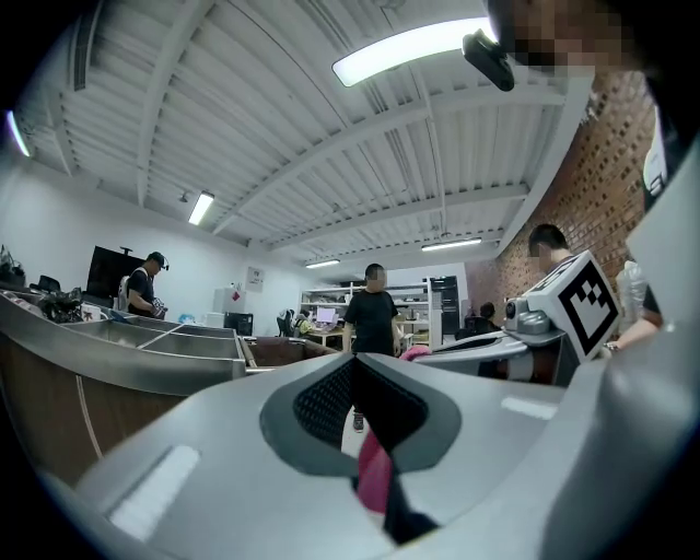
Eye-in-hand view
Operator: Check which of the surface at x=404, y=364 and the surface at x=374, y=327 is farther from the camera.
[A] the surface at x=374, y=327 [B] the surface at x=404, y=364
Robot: A
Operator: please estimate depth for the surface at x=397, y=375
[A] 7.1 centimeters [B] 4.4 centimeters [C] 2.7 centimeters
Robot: A
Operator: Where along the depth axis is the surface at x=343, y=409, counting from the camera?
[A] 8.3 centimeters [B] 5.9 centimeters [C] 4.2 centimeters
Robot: A
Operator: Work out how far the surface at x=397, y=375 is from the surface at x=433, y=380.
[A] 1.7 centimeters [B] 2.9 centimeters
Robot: A
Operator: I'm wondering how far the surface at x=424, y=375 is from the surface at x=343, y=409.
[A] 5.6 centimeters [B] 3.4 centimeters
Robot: A
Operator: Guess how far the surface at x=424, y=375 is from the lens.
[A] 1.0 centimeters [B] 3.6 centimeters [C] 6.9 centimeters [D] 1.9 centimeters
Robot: C
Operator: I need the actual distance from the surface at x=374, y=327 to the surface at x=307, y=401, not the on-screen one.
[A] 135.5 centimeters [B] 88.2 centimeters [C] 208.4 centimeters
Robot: A
